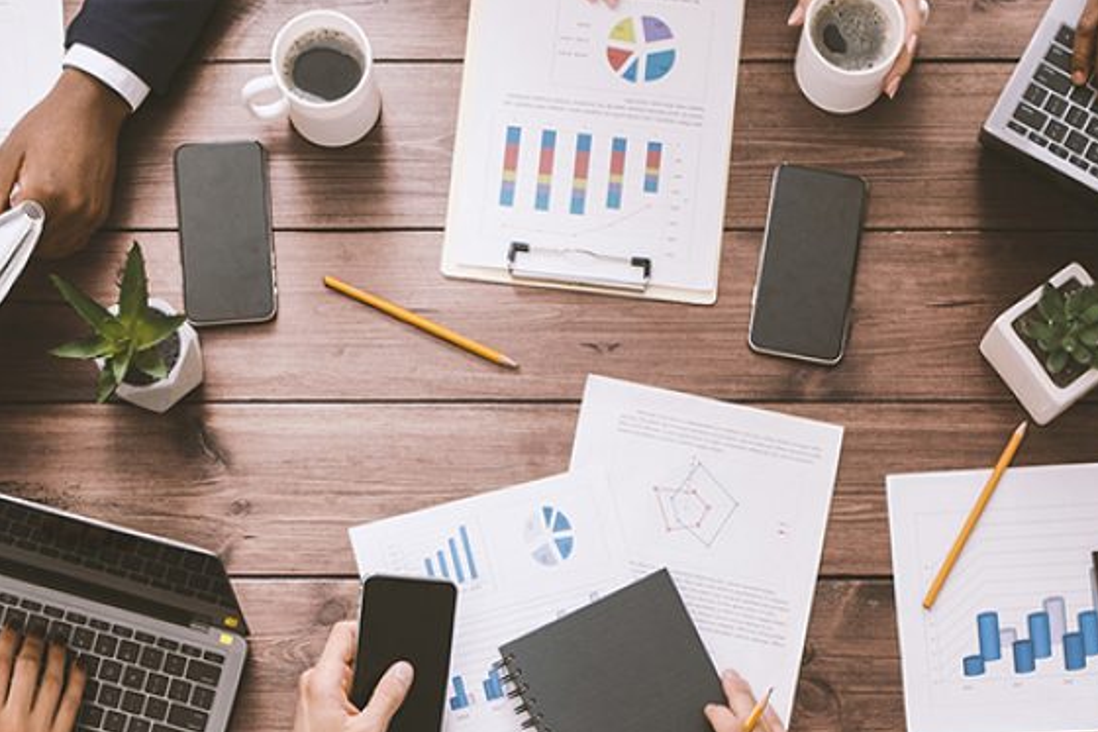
> What's the z-distance of the document with graph near (1028, 589) from the camera, in metres?
About 1.3 metres
